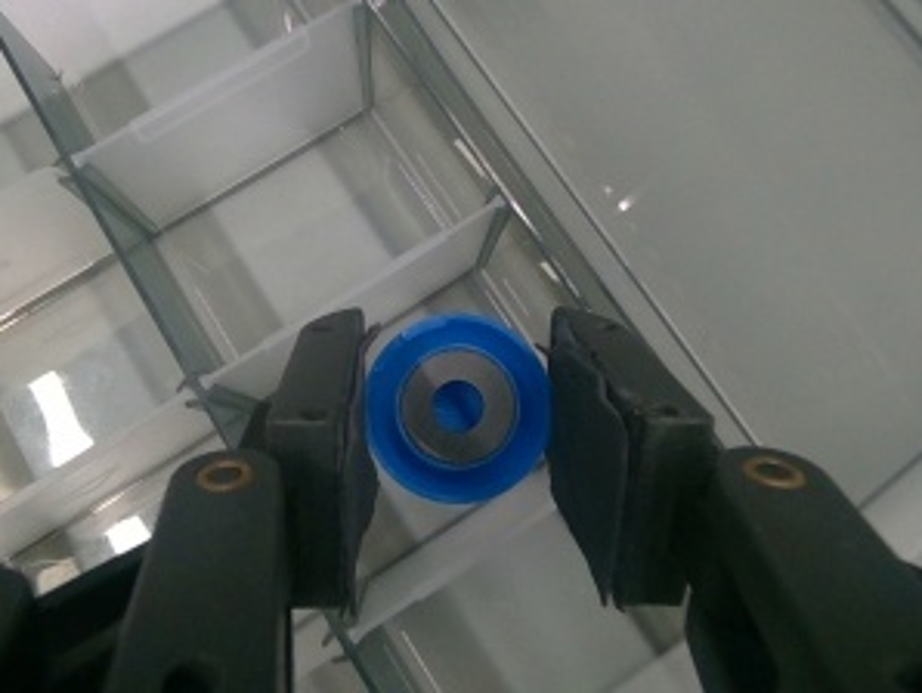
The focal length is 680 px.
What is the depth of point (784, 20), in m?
0.170
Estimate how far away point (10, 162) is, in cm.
16.6
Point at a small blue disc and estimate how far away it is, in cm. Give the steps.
Pixel: (456, 378)
Edges: (457, 317), (457, 502)
Size in the image = 502 − 317 = 185 px
Physical size ≈ 2.5 cm
Distance = focal length × physical size ÷ size in the image = 680 × 2.5 ÷ 185 = 9.2 cm
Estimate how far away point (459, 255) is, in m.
0.140
